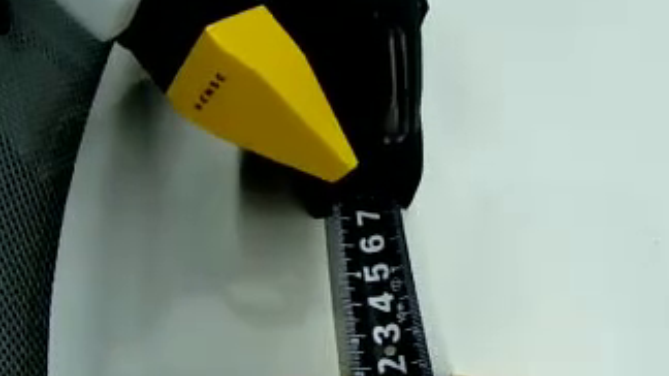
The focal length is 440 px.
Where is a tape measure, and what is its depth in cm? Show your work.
Location: (378, 317)
Endpoints: (339, 326), (419, 310)
Size in the image = √((419 - 339)² + (326 - 310)²) = 82 px
Actual size ≈ 2.3 cm
Depth = focal length × actual size / size in the image = 440 × 2.3 / 82 = 12.3 cm
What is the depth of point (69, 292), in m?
0.140
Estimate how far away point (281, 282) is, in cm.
14.4
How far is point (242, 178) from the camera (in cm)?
16.6
